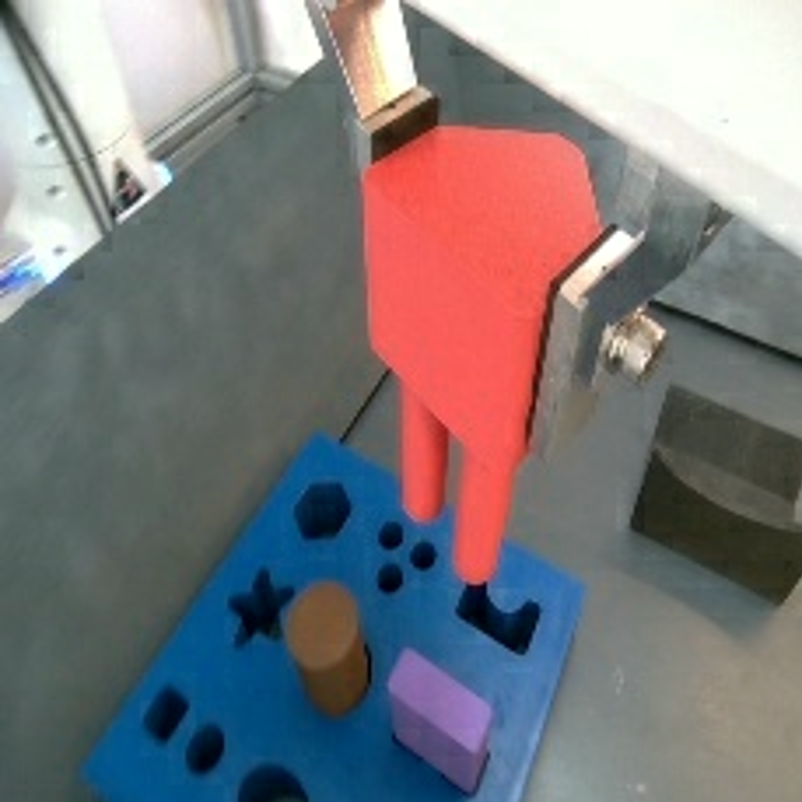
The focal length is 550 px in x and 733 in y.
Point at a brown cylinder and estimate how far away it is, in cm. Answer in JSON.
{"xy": [323, 639], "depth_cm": 30.0}
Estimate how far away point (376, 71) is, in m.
0.128
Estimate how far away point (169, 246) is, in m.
0.412
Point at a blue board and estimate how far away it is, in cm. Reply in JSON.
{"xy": [215, 758], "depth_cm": 34.4}
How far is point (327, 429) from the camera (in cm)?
48.9
